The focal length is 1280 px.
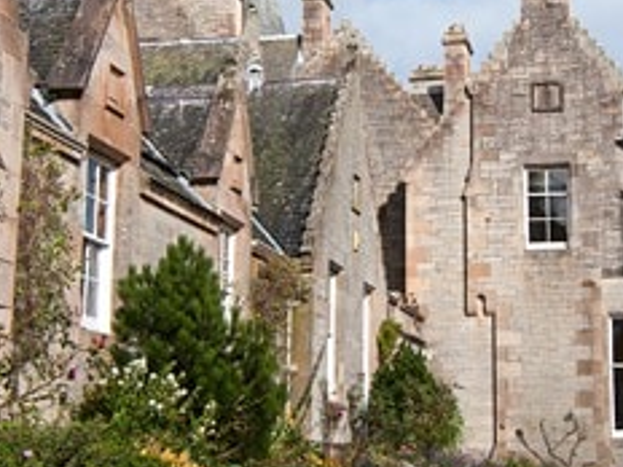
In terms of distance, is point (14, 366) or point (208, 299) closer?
point (14, 366)

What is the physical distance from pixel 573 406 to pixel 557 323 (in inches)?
70.2

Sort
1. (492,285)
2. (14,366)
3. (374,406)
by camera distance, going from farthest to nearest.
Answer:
(492,285) → (374,406) → (14,366)

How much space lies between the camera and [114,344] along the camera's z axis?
14.3m

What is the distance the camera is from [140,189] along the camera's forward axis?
15678mm

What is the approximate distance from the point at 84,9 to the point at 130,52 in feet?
2.65

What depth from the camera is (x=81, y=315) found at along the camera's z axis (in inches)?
552

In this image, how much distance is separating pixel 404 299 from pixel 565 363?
12.3ft

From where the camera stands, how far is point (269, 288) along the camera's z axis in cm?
1883

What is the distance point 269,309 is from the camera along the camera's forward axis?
18.8m

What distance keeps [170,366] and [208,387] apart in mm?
1278

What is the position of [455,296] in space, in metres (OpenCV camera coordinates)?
(3.12, 1.37, 27.63)

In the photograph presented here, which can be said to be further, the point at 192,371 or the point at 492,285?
the point at 492,285

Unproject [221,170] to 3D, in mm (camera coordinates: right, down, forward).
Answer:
(-1237, -874, 17843)

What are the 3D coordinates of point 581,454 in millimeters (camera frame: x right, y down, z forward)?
(5581, 4587, 26113)

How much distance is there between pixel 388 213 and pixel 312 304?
9.64 m

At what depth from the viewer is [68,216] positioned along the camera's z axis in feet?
45.0

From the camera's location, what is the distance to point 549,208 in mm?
27259

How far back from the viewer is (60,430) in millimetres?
7812

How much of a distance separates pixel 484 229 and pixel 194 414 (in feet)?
47.8

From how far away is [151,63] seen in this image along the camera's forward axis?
2233 centimetres

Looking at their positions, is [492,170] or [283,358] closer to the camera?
[283,358]

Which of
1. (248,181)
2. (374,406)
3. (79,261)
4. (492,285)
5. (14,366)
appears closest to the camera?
(14,366)
